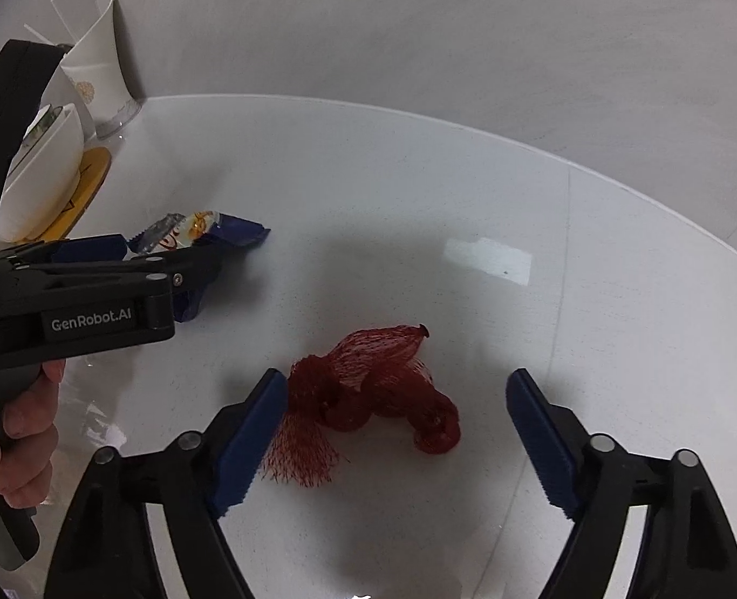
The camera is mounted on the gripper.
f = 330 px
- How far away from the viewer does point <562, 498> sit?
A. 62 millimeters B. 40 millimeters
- A.
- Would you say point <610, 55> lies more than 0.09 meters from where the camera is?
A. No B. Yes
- B.
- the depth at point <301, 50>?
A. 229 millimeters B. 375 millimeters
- A.
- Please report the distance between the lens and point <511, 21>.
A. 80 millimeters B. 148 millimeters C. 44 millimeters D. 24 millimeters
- B.
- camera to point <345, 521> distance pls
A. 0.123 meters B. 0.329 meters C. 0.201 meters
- A.
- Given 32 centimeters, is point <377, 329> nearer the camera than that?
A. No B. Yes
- B.
